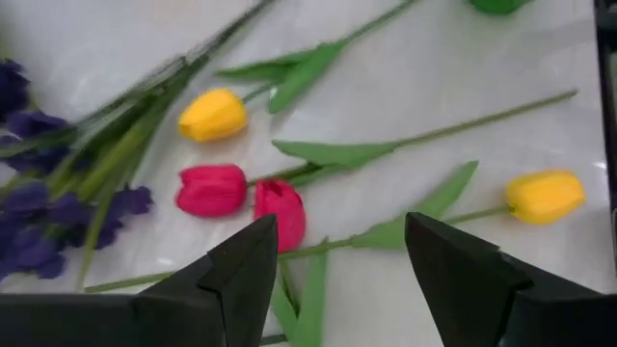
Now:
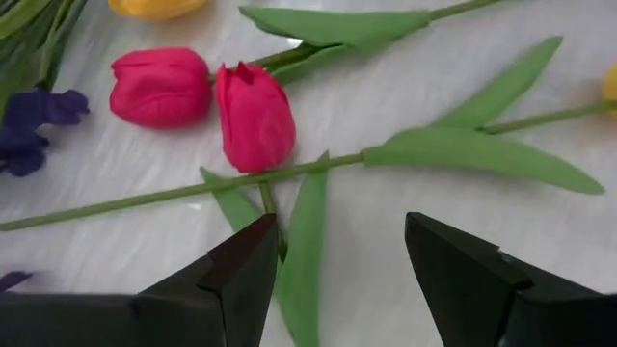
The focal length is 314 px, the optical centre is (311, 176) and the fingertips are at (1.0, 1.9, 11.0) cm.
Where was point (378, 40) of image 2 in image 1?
[361, 161]
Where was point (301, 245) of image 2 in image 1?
[309, 304]
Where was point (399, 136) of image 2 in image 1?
[375, 227]
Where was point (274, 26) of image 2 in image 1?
[292, 152]
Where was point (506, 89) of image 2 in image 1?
[444, 196]
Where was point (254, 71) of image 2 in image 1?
[282, 186]
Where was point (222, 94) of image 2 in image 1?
[260, 200]
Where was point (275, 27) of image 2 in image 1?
[292, 152]
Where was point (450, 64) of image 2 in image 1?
[408, 176]
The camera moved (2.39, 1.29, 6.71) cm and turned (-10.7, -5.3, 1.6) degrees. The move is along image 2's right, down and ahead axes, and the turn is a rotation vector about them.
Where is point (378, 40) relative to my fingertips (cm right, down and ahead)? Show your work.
In image 1: (361, 161)
Lens distortion: small
Without the rotation = (361, 161) rotated by (10.7, 5.3, -1.6) degrees = (392, 98)
Disparity in y = 98 - 40 = 58 px
Pixels from centre = 98 - 176 = -78 px
Depth = (focal length · move down - pixels from centre · move ahead) / disparity = (314 · 1.29 - (-78) · 6.71) / 58 = (405.06 - (-523.38)) / 58 = 928.44 / 58 = 16.0 cm
Right of the camera = (x - centre x) · depth / focal length = (378 - 311) · 16.0 / 314 = 3.4 cm
Down from the camera = (y - centre y) · depth / focal length = (40 - 176) · 16.0 / 314 = -6.9 cm
From the fingertips = (right, down, depth) - fingertips = (3.4, -6.9, 16.0) - (1.0, 1.9, 11.0) = (2.4, -8.8, 5.0) cm
Between the fingers? no
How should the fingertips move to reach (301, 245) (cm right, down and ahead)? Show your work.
In image 1: (309, 304)
Lens distortion: small
Without the rotation = (309, 304) rotated by (10.7, 5.3, -1.6) degrees = (340, 240)
Disparity in x = 340 - 301 = 39 px
Pixels from centre = 340 - 311 = 29 px
Depth = (focal length · move right - pixels from centre · move ahead) / disparity = (314 · 2.39 - 29 · 6.71) / 39 = (750.46 - 194.59) / 39 = 555.87 / 39 = 14.3 cm
Right of the camera = (x - centre x) · depth / focal length = (301 - 311) · 14.3 / 314 = -0.5 cm
Down from the camera = (y - centre y) · depth / focal length = (245 - 176) · 14.3 / 314 = 3.1 cm
From the fingertips = (right, down, depth) - fingertips = (-0.5, 3.1, 14.3) - (1.0, 1.9, 11.0) = (-1.5, 1.2, 3.3) cm
Between the fingers? no
